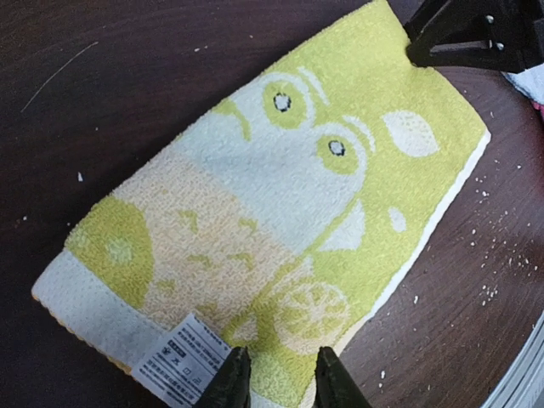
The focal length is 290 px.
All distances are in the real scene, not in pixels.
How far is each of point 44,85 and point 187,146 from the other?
9.2cm

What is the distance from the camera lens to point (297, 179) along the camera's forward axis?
0.409 ft

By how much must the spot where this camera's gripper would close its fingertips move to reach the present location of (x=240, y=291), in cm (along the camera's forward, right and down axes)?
(1.6, -1.6, -2.2)

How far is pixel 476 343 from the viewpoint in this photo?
0.583 ft

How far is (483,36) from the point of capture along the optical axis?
0.475 feet

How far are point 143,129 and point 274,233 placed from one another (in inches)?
3.05

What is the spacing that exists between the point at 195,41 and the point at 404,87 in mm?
126

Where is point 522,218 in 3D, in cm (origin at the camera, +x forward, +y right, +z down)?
(22.6, 25.6, 0.7)

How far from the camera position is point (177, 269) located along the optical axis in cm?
10.2

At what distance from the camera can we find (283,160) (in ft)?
0.409

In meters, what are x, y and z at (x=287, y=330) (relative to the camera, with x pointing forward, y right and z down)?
(0.113, 0.004, 0.049)

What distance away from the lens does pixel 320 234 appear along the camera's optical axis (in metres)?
0.124

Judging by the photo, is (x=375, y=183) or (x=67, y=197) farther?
(x=375, y=183)

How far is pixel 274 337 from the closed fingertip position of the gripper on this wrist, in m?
0.018

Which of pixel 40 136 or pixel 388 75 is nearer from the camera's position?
pixel 40 136

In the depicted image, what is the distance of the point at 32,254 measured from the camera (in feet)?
0.311

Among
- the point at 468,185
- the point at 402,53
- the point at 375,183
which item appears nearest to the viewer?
the point at 375,183

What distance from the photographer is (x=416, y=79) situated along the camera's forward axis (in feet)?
0.521

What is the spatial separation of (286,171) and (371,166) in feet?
0.156

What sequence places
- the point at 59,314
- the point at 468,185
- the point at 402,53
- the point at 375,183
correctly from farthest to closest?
the point at 468,185 > the point at 402,53 > the point at 375,183 > the point at 59,314

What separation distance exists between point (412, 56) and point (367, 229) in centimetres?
12.5

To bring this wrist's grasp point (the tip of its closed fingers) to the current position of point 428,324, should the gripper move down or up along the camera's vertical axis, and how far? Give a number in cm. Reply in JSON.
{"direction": "down", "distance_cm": 2.0}

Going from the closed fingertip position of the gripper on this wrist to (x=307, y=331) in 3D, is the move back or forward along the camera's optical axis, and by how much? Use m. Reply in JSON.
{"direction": "forward", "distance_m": 0.022}

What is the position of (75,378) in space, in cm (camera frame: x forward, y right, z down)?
(9.3, -9.3, 7.6)

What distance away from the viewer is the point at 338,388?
0.066 meters

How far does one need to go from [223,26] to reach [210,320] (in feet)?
0.506

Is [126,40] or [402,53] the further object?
[402,53]
